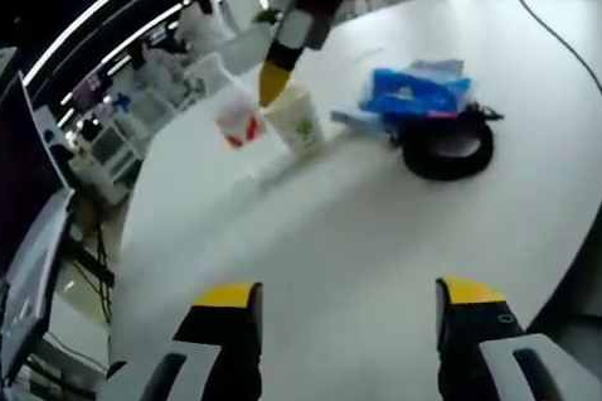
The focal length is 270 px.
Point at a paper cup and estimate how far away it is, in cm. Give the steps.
Location: (291, 114)
Endpoints: (279, 136), (314, 107)
Span in pixels = √((314 − 279)² + (136 − 107)²) = 45 px
True span ≈ 5.7 cm
Depth = focal length × true span ÷ span in pixels = 270 × 5.7 ÷ 45 = 34.2 cm
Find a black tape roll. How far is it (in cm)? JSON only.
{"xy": [422, 136], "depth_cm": 29.4}
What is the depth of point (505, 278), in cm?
15.6
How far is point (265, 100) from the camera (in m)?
0.234
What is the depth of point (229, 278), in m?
0.245
